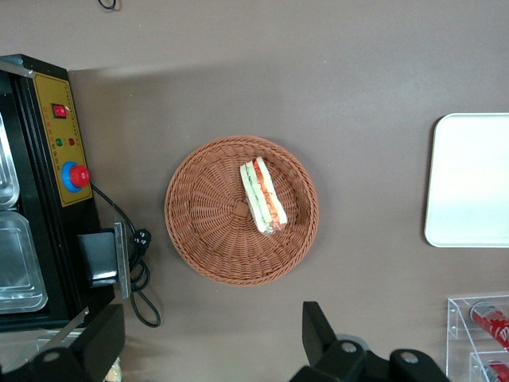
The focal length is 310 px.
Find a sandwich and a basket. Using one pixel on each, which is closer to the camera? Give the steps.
Sandwich: pixel (263, 195), depth ≈ 53.8 cm
Basket: pixel (206, 231), depth ≈ 62.3 cm
Depths: 53.8 < 62.3
Closer to the camera: sandwich
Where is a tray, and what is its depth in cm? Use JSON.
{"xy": [468, 183], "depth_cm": 60.0}
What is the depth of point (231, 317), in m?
0.68
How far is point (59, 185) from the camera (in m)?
0.52
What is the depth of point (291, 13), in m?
0.57
